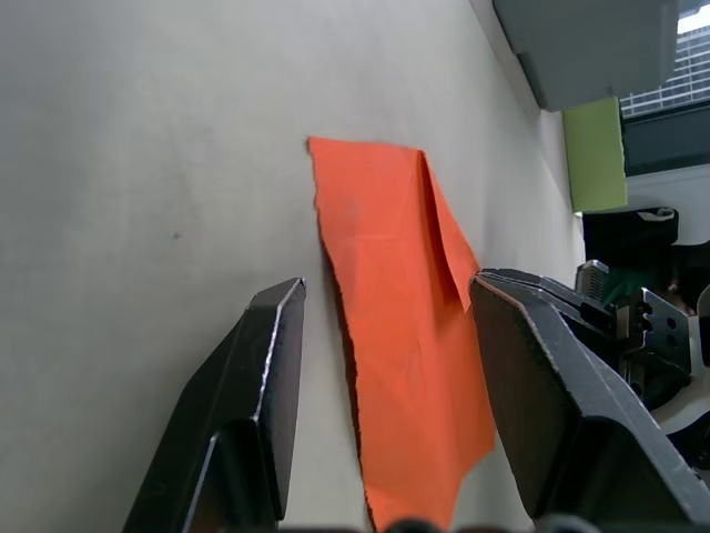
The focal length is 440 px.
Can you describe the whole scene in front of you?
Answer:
An orange strip of paper-like or cloth-like material lies on a plain, pale surface, with my two black gripper fingers on either side of it. Off to the right are a grey object, a flat green item, a bright window-like area and some dark equipment.
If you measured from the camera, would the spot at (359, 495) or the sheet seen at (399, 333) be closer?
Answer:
the spot at (359, 495)
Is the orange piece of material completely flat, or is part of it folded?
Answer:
Partly folded along one edge
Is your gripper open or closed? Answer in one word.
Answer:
Open
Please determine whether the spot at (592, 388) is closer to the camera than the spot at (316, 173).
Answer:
yes
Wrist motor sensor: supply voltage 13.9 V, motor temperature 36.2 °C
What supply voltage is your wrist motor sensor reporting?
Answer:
My wrist motor sensor is reporting a supply voltage of 13.9 V.
